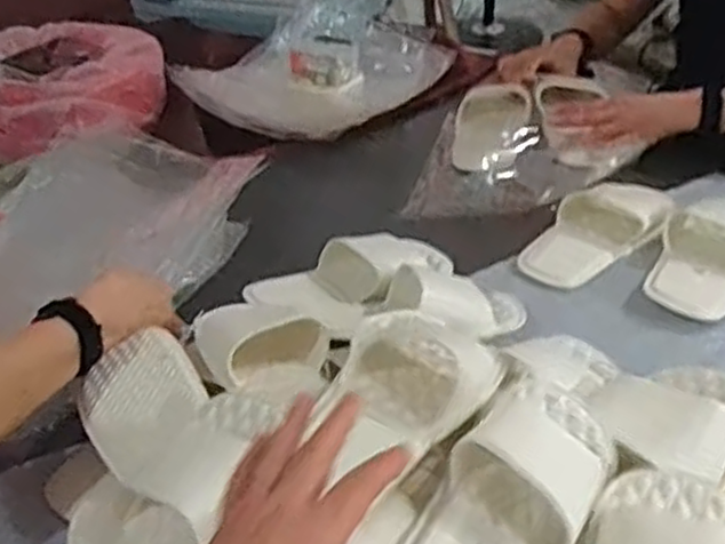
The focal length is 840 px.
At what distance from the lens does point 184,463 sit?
62.7cm

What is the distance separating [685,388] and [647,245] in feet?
0.906

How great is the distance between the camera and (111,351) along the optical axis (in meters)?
0.722

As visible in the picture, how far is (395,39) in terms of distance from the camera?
1441mm

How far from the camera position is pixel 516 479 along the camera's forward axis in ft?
2.062

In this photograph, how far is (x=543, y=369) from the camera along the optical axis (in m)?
0.742

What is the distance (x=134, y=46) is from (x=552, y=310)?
729 mm

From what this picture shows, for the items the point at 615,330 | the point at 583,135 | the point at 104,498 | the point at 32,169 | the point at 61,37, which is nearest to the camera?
the point at 104,498

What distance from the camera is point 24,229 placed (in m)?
0.948

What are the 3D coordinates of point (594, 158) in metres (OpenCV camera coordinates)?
(0.286, -0.144, 1.095)

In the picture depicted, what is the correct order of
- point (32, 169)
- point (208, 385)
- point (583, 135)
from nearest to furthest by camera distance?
point (208, 385) → point (32, 169) → point (583, 135)

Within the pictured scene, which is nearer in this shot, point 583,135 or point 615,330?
point 615,330

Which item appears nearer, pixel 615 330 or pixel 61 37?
pixel 615 330

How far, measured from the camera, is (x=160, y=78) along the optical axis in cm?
117.2

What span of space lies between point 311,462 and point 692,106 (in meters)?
0.880

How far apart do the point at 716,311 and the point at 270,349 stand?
455 millimetres

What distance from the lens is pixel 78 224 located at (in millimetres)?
926

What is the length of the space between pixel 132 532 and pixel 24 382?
0.142 m

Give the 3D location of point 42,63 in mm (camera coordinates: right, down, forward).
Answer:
(-476, -312, 1191)

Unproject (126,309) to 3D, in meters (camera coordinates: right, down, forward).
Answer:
(-0.212, 0.034, 0.737)

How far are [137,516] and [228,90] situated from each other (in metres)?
0.839

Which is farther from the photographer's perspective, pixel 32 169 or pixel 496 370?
pixel 32 169

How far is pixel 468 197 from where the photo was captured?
1.043 metres
